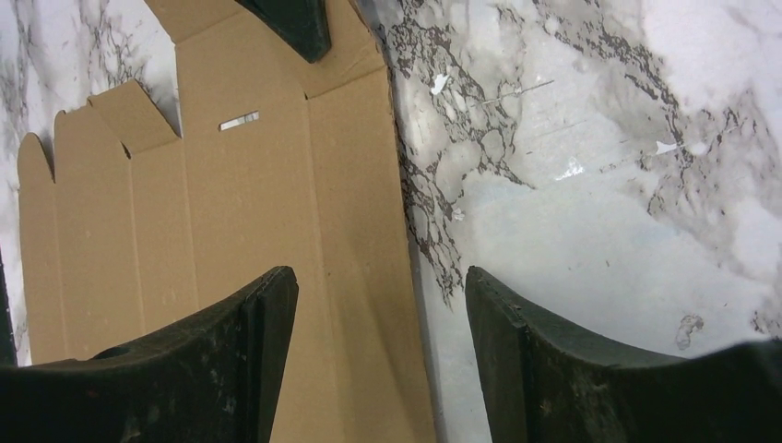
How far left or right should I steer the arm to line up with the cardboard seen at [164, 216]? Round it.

13 centimeters to the left

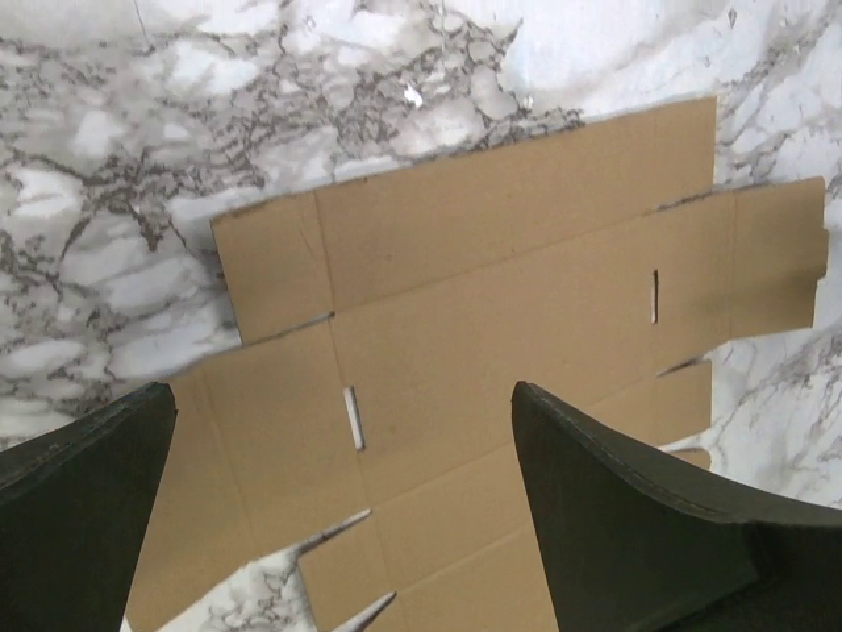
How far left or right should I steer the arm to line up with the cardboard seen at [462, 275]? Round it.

5 centimeters to the right

